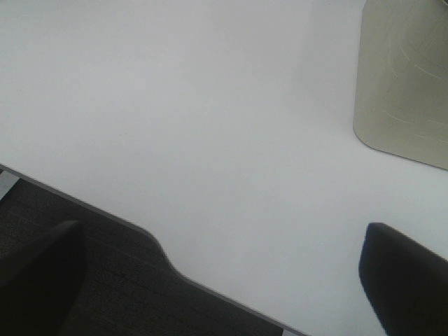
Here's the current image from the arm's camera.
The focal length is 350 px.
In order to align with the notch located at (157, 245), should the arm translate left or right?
left
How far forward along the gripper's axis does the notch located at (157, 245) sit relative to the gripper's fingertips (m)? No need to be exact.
0.19 m
